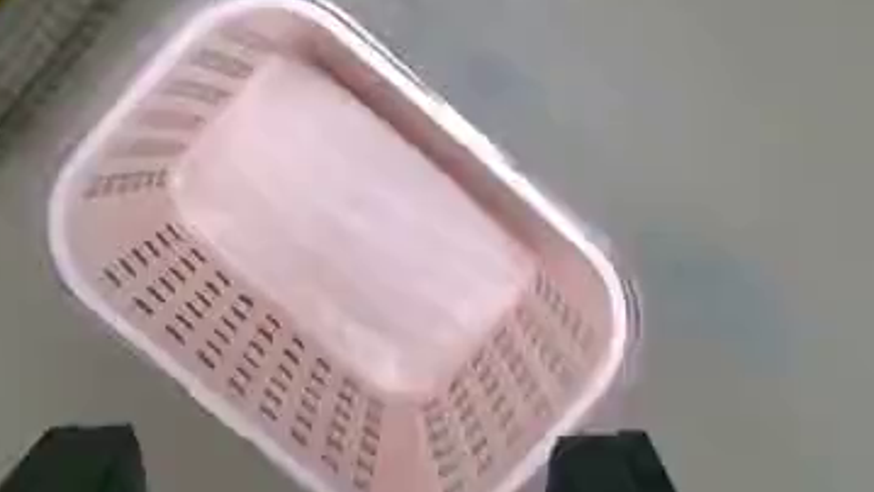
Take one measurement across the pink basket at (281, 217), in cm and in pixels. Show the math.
True size ≈ 19.8 cm
Edge pixels: (215, 416), (464, 122)
Apparent size = √((464 − 215)² + (416 − 122)²) = 385 px
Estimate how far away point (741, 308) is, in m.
0.659
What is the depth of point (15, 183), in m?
0.638
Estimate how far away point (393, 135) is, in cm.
63.8
